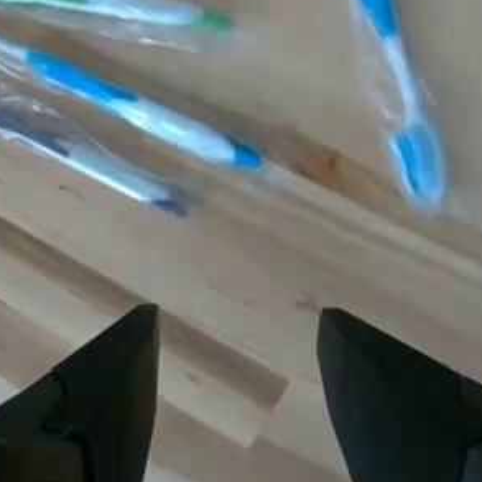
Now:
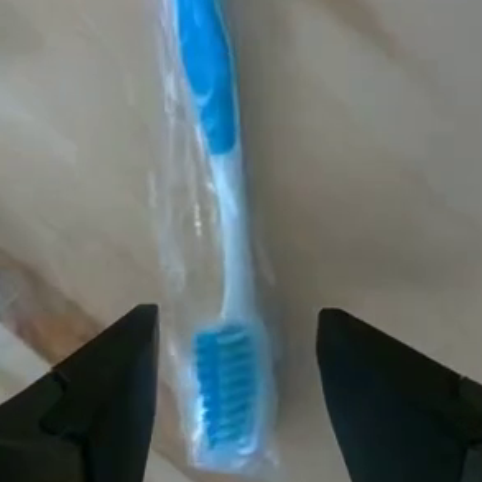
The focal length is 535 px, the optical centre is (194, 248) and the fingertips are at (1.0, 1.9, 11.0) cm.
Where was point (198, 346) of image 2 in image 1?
[398, 138]
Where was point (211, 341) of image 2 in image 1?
[405, 137]
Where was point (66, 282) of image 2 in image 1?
[312, 134]
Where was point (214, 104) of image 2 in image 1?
[379, 10]
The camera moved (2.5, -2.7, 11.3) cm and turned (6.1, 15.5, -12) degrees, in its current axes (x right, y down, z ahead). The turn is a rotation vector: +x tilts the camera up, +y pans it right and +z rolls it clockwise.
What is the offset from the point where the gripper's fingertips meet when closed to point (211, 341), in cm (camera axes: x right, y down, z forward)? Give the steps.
In image 1: (405, 137)
Lens distortion: small
With the camera's turn undone = (405, 137) rotated by (-6.1, -15.5, 12) degrees = (261, 229)
Disparity in y = 229 - 341 = -112 px
Pixels from centre = 229 - 248 = -19 px
Depth = (focal length * move down - pixels from centre * move ahead) / disparity = (535 * (-2.7) - (-19) * 11.3) / (-112) = (-1444.5 - (-214.7)) / (-112) = -1229.8 / (-112) = 11.0 cm
Right of the camera = (x - centre x) * depth / focal length = (211 - 194) * 11.0 / 535 = 0.3 cm
Down from the camera = (y - centre y) * depth / focal length = (341 - 248) * 11.0 / 535 = 1.9 cm
From the fingertips = (right, down, depth) - fingertips = (0.3, 1.9, 11.0) - (1.0, 1.9, 11.0) = (-0.7, 0.0, 0.0) cm
Between the fingers? yes
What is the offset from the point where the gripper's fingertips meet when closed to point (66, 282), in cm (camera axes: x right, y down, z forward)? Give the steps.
In image 1: (312, 134)
Lens distortion: small
With the camera's turn undone = (312, 134) rotated by (-6.1, -15.5, 12) degrees = (180, 206)
Disparity in x = 180 - 66 = 114 px
Pixels from centre = 180 - 194 = -14 px
Depth = (focal length * move right - pixels from centre * move ahead) / disparity = (535 * 2.5 - (-14) * 11.3) / 114 = (1337.5 - (-158.2)) / 114 = 1495.7 / 114 = 13.1 cm
Right of the camera = (x - centre x) * depth / focal length = (66 - 194) * 13.1 / 535 = -3.1 cm
Down from the camera = (y - centre y) * depth / focal length = (282 - 248) * 13.1 / 535 = 0.8 cm
From the fingertips = (right, down, depth) - fingertips = (-3.1, 0.8, 13.1) - (1.0, 1.9, 11.0) = (-4.1, -1.1, 2.1) cm
Between the fingers? no
